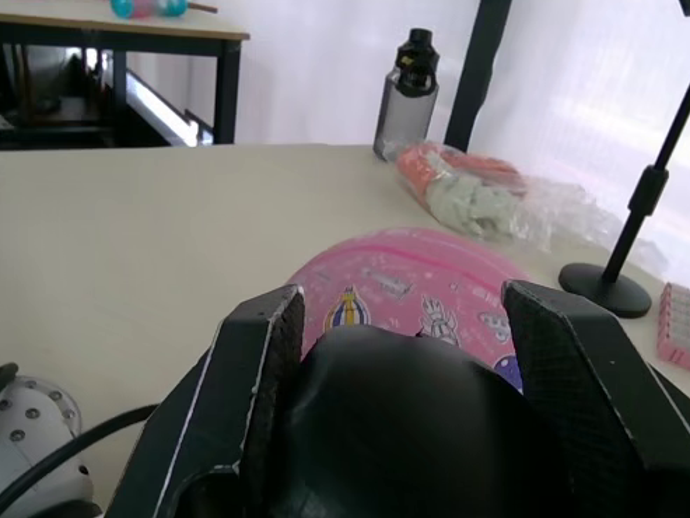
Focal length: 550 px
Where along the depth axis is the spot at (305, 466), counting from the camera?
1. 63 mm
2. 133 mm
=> 1. 63 mm
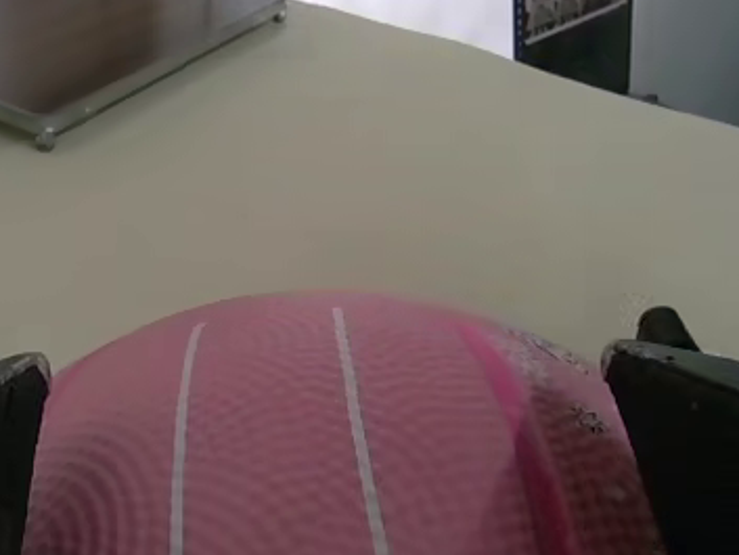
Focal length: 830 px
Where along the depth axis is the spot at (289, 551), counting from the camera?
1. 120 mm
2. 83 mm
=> 2. 83 mm
